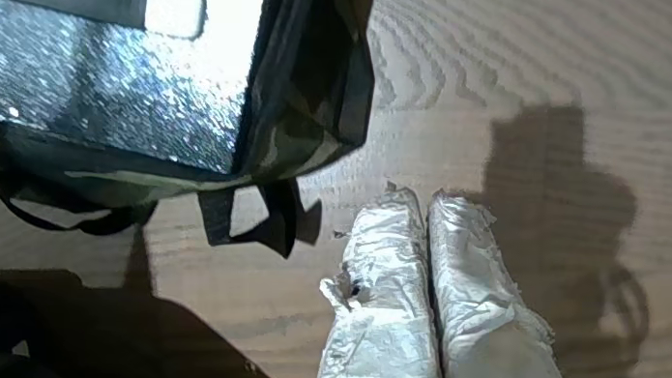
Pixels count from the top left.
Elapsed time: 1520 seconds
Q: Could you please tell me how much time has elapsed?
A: 1520 seconds
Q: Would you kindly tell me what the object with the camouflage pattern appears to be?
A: A bag with dark straps
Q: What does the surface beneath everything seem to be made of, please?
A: Wood, or a wood-look material
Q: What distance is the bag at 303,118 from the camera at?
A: The photo places the bag at 303,118 at a depth of 40.1 centimetres.
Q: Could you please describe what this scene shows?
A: Two gripper fingers wrapped in worn, whitish material reach in from the bottom of the view over a wood-grain surface. At the upper left is a camouflage-patterned bag with dark straps and a shiny, speckled silvery top. Dark shadows fall across the surface on both sides.
